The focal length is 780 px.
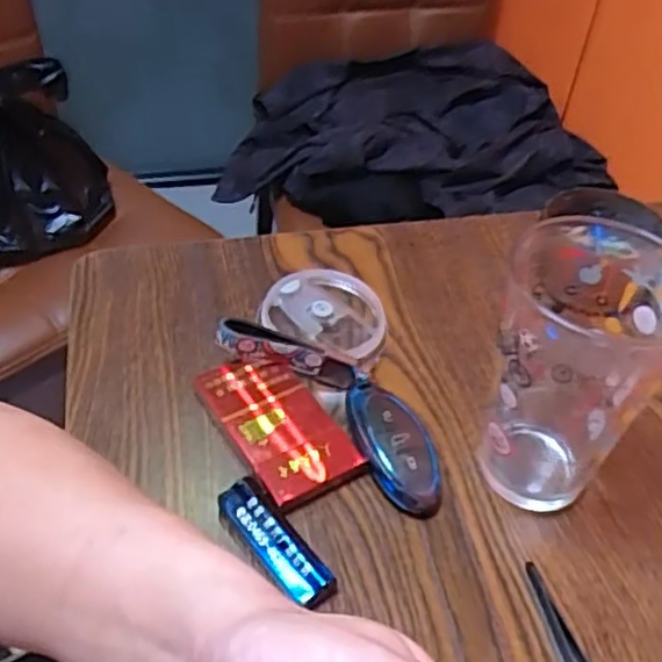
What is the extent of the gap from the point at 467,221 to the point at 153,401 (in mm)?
295

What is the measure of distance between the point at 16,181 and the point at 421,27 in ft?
2.45

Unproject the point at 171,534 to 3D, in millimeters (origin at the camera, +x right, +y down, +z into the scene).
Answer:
(-64, 81, 313)

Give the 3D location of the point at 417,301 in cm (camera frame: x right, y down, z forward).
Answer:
(6.0, -2.1, 54.6)

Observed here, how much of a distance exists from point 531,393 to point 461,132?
2.545ft

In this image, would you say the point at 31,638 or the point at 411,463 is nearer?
the point at 31,638

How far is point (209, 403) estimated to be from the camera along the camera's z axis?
455mm

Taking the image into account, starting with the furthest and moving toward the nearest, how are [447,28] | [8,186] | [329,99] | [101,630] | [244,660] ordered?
[447,28] > [329,99] > [8,186] > [101,630] > [244,660]

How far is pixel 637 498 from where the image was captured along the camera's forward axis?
44.2 centimetres

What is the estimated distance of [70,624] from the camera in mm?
311

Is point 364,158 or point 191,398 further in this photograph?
point 364,158

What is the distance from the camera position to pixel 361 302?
53.3 centimetres

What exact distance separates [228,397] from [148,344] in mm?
75

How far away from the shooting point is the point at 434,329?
1.717 ft

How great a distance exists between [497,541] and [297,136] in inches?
33.04

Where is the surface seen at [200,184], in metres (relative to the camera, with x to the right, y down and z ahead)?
(-0.332, -0.374, 1.948)

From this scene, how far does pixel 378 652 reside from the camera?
239 mm

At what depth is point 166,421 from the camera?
0.46 m

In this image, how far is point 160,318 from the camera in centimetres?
50.9

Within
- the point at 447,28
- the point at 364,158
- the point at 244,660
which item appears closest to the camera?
the point at 244,660

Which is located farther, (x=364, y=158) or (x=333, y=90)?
(x=333, y=90)

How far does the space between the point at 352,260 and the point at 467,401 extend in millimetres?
146

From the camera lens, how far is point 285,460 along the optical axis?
0.43m
